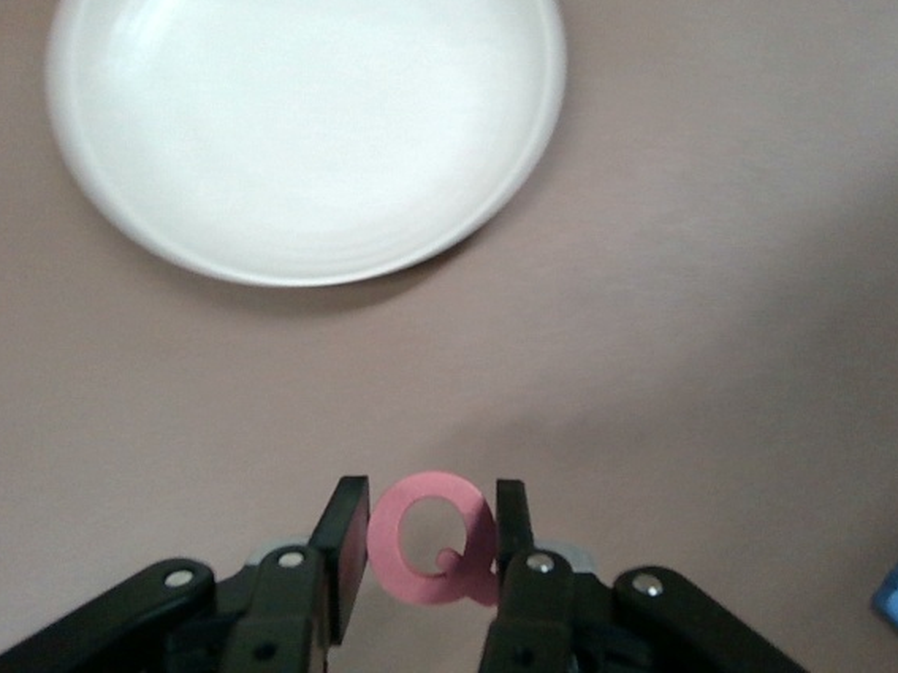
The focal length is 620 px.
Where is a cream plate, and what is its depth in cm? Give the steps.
Location: (300, 98)
Endpoints: (49, 98), (559, 98)
Span in the image = 559 − 49 = 510 px
Actual span ≈ 20.4 cm
Depth = focal length × actual span / span in the image = 620 × 20.4 / 510 = 24.8 cm
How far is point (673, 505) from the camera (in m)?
0.235
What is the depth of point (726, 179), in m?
0.267
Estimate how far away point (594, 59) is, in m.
0.278
